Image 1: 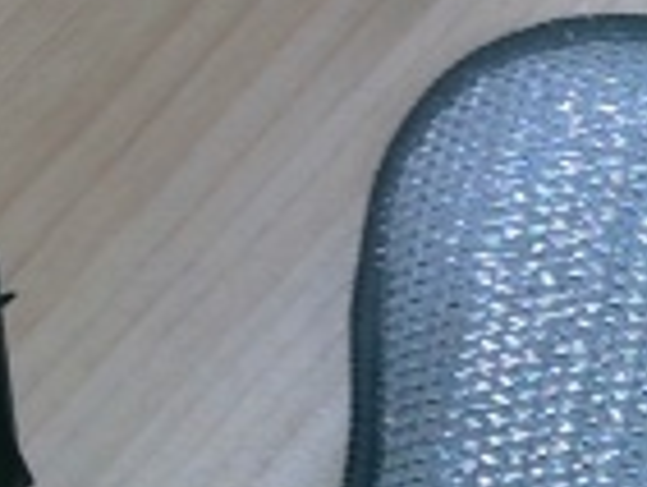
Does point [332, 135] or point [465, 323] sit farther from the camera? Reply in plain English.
Point [332, 135] is further away.

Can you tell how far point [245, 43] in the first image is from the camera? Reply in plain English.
Roughly 202 millimetres.

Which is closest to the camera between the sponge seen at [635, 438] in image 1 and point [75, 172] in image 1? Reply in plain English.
the sponge seen at [635, 438] in image 1

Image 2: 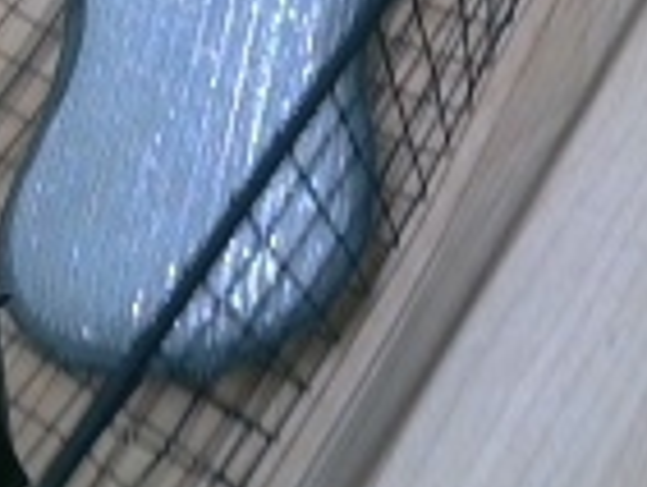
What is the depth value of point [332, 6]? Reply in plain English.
Around 251 millimetres.

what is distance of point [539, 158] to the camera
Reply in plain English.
Roughly 240 millimetres.

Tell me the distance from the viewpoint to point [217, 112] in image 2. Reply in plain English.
I'd estimate 245 millimetres.

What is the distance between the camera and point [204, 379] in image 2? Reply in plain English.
Its depth is about 224 millimetres.

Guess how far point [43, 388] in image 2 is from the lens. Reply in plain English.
The depth is 249 millimetres.

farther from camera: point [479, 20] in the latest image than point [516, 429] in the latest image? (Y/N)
Y

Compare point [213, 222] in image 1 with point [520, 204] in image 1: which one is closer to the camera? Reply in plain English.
Point [520, 204] in image 1 is closer to the camera.

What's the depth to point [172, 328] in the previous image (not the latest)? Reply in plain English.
Its depth is about 189 millimetres.

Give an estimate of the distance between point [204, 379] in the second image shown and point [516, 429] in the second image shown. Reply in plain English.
About 70 millimetres.

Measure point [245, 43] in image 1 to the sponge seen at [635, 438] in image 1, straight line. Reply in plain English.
Best guess: 108 millimetres.

